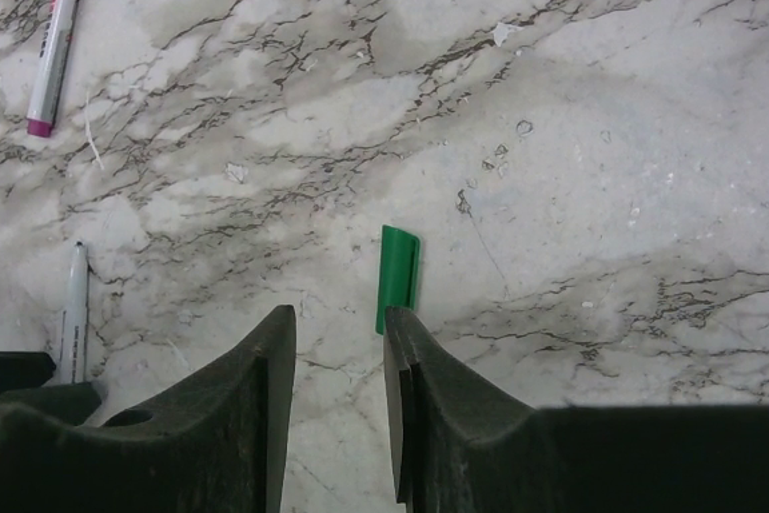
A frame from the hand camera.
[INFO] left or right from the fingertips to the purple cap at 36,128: Left.
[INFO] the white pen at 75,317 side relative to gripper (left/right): Left.
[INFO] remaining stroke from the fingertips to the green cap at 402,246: 4.7 centimeters.
